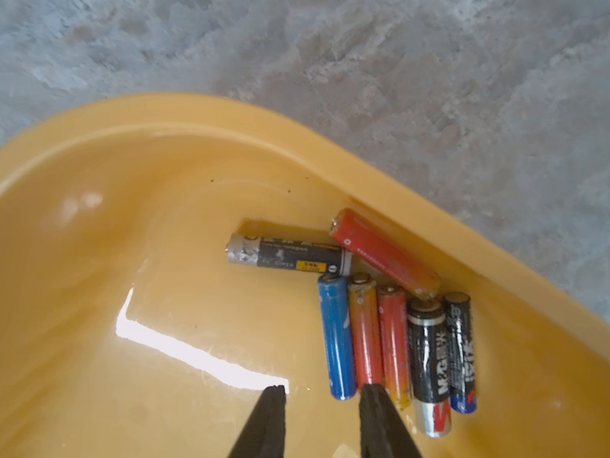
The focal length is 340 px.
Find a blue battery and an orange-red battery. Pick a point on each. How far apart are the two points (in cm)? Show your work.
Blue battery: at (332, 284), depth ≈ 12.1 cm
Orange-red battery: at (352, 232), depth ≈ 12.0 cm
Gap in the image plane ≈ 1.9 cm
Depth gap = 12.1 − 12.0 = 0.1 cm
Distance = √(gap in the image plane² + depth gap²) = √(1.9² + 0.1²) = 1.9 cm
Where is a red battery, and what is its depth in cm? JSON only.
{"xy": [393, 318], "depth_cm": 12.3}
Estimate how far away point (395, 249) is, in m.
0.122
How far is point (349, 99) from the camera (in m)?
0.126
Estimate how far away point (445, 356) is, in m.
0.126
